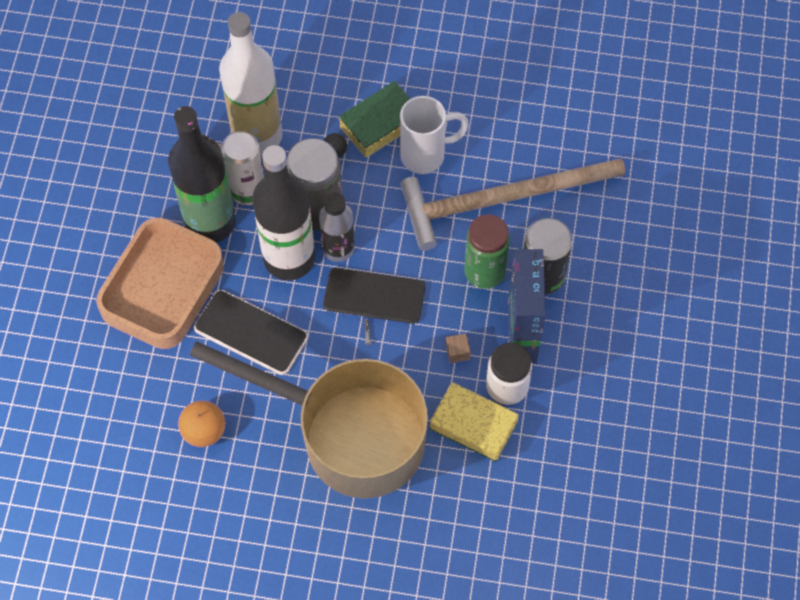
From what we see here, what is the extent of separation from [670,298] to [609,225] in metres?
0.14

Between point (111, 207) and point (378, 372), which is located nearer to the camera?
point (378, 372)

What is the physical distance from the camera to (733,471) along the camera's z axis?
2.30m

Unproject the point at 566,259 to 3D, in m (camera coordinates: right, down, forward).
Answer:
(0.233, -0.057, 2.328)

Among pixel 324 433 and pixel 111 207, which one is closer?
pixel 324 433

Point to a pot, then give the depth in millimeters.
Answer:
(350, 421), 2326 millimeters

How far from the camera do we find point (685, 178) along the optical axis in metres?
2.49

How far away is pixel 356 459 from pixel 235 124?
530mm

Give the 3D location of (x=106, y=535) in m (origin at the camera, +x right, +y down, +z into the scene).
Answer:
(-0.399, 0.320, 2.264)

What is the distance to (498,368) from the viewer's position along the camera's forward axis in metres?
2.26

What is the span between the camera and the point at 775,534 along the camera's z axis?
2.26m

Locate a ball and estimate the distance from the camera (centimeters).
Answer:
(337,143), 247.4 centimeters

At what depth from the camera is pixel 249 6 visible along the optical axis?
8.600 ft

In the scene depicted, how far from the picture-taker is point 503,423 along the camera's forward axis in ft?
7.53

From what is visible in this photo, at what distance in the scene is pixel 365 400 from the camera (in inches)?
92.10

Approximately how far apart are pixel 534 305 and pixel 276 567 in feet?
1.62

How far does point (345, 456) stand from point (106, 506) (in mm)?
334

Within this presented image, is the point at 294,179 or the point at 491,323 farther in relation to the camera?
the point at 491,323

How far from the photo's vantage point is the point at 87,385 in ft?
7.73
